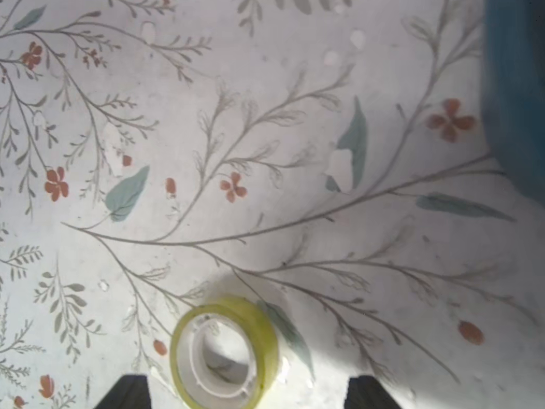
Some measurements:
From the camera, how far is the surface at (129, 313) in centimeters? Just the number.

17.2

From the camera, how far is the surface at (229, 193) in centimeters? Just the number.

15.8

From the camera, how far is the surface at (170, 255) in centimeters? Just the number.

16.6

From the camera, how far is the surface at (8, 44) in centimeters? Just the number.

20.6

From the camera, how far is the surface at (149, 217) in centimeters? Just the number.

17.1

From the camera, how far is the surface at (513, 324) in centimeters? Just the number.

12.3

